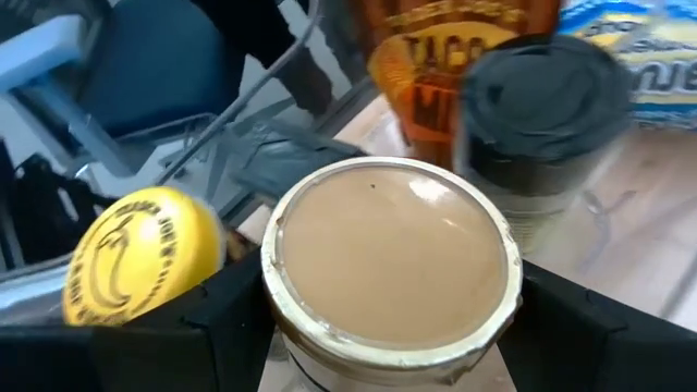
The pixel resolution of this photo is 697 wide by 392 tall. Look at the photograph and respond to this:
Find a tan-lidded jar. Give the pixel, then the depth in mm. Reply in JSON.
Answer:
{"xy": [389, 265], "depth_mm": 80}

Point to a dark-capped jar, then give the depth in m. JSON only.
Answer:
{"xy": [546, 103], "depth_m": 0.094}

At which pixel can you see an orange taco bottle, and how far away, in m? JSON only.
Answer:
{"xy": [437, 49], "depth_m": 0.141}

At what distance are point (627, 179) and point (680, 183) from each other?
2.2cm

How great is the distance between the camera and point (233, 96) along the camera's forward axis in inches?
33.86

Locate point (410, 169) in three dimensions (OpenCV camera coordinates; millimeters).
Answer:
(17, -8, 97)

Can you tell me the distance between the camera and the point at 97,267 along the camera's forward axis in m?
0.104

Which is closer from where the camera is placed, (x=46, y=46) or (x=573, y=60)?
(x=573, y=60)

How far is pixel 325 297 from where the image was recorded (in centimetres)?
7.3

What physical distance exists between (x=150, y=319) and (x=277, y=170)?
0.075 meters

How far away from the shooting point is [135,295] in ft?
0.312

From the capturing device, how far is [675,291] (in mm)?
158

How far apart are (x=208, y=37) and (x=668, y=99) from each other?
918mm

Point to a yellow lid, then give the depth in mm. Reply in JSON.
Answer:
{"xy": [142, 270], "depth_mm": 98}

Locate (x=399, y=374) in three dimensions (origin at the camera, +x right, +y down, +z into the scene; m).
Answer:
(0.009, 0.032, 0.065)

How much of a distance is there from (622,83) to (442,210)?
0.058 m

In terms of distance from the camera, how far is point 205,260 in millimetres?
99

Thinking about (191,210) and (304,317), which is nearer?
(304,317)

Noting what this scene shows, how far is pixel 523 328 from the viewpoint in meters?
0.079

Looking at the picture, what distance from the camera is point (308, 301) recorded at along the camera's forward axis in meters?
0.073

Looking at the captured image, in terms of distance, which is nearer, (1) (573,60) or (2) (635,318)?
(2) (635,318)
